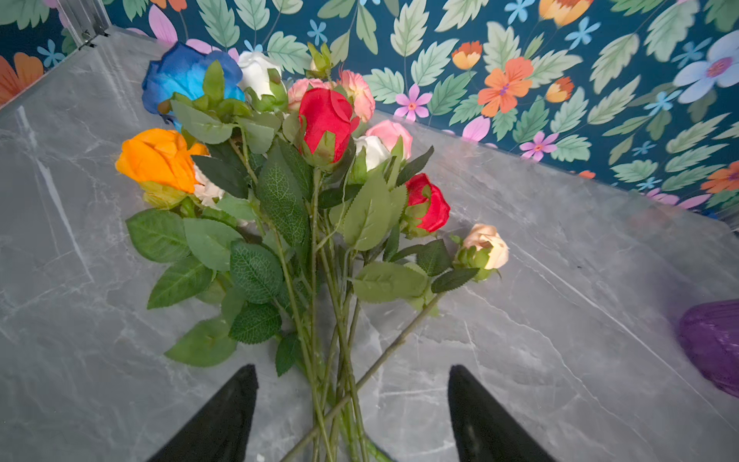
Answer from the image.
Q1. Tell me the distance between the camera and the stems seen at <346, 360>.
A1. about 18.7 cm

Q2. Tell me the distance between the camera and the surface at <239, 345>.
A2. about 20.3 cm

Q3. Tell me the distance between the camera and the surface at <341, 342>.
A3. about 19.2 cm

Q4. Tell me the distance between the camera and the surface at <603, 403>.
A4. about 25.8 cm

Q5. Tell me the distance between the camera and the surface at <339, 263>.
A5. about 22.6 cm

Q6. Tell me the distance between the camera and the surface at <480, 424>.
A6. about 7.2 cm

